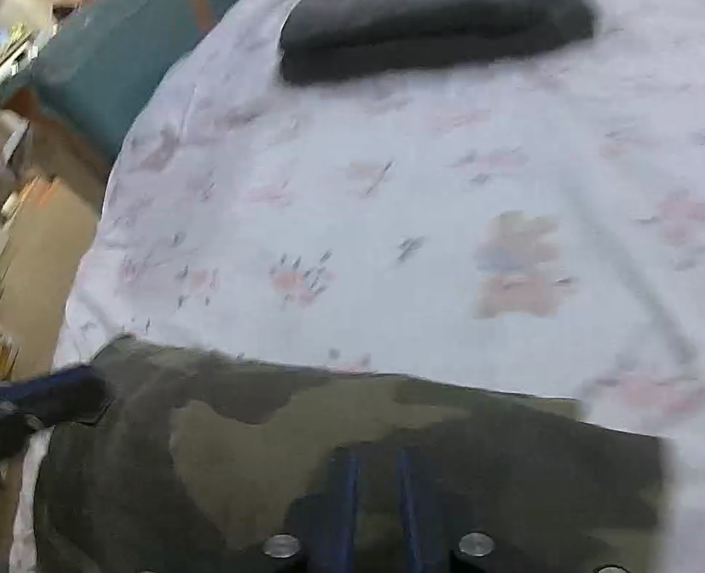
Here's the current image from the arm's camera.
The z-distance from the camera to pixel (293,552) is 7 centimeters.
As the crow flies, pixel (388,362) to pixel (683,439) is 16 centimeters.
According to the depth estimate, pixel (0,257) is 185 centimeters from the camera.
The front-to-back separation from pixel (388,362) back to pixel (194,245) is 12 centimeters.
